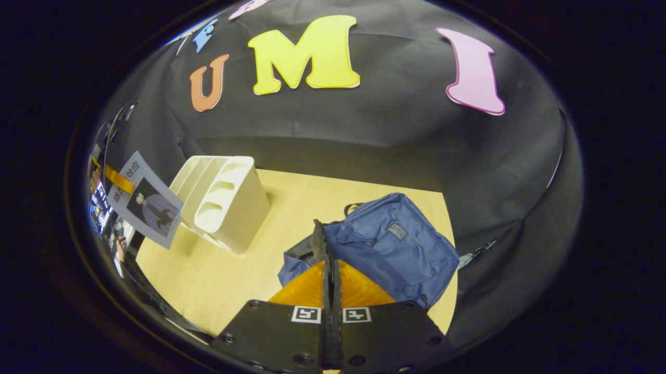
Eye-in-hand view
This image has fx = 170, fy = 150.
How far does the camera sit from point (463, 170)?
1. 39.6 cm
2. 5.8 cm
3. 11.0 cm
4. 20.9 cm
1
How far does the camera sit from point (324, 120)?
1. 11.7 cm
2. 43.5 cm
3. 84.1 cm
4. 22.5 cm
2
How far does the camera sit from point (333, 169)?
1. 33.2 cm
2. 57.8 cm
2
